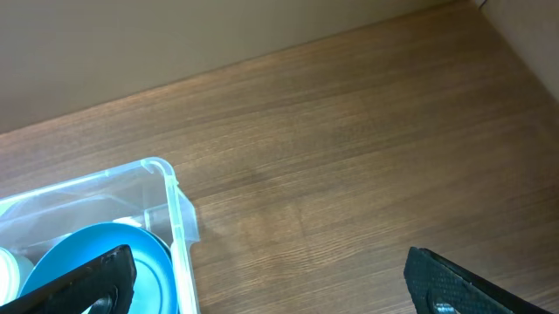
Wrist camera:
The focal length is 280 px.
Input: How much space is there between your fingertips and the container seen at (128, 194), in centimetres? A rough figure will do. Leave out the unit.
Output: 34
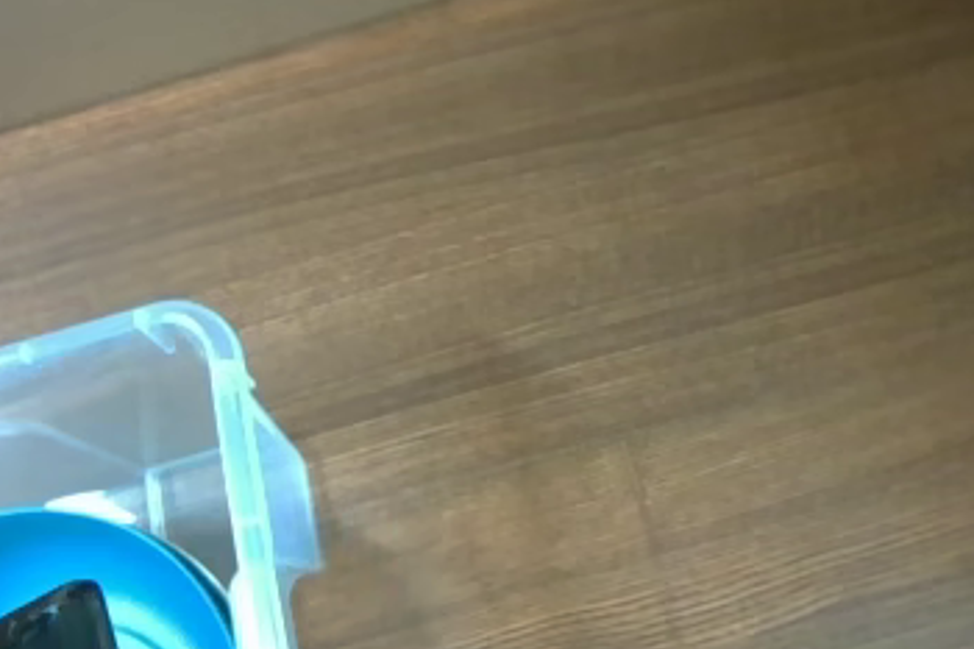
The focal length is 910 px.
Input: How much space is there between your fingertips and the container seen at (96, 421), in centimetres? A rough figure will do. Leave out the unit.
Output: 34
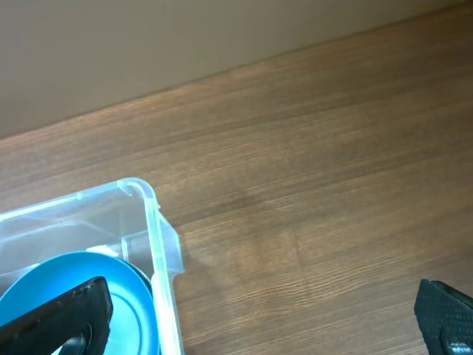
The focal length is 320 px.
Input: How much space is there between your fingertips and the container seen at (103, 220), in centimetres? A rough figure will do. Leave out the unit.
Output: 34
